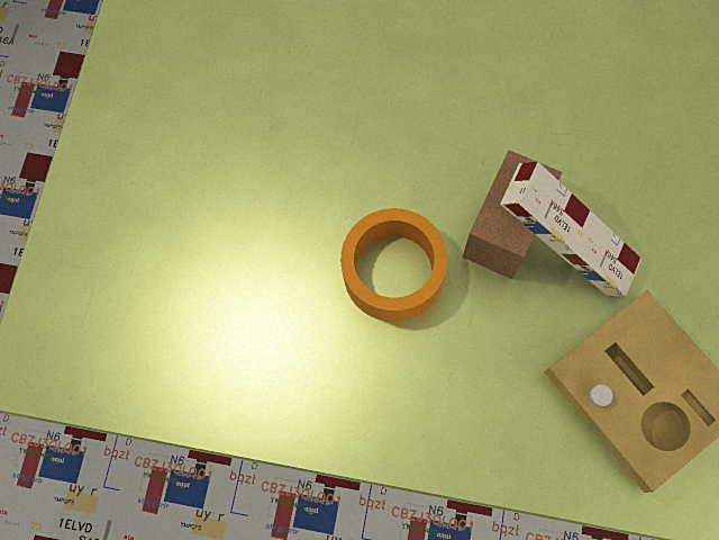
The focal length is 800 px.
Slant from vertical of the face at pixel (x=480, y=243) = 1°
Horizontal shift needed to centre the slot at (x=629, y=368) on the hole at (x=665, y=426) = 5.9 cm
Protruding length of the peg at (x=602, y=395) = 0.8 cm
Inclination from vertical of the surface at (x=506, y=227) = 90°
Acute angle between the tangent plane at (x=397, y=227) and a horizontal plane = 90°
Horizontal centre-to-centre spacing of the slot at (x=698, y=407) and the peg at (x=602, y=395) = 8.8 cm
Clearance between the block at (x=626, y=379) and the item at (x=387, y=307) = 12.4 cm
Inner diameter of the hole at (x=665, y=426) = 4.4 cm
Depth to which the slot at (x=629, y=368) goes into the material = 1.8 cm
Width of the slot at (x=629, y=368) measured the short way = 1.4 cm
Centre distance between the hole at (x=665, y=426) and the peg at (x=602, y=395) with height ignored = 6.3 cm
